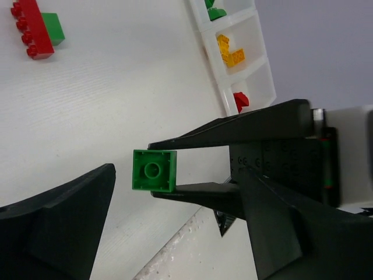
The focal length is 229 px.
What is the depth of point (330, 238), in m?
0.06
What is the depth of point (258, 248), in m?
0.11
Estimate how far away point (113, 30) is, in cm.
37.4
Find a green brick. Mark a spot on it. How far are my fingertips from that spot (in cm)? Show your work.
Where the fingertips would meet: at (175, 169), depth ≈ 14.9 cm
Green brick: at (154, 170), depth ≈ 18.6 cm
Forward = object depth - fingertip depth = 18.6 - 14.9 = 3.7 cm
Right of the fingertips ≈ -1.8 cm
Down from the fingertips ≈ 0.5 cm
Distance = √(forward² + right² + down²) = √(3.7² + (-1.8)² + 0.5²) = 4.1 cm
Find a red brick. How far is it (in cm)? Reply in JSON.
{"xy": [240, 101], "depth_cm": 61.2}
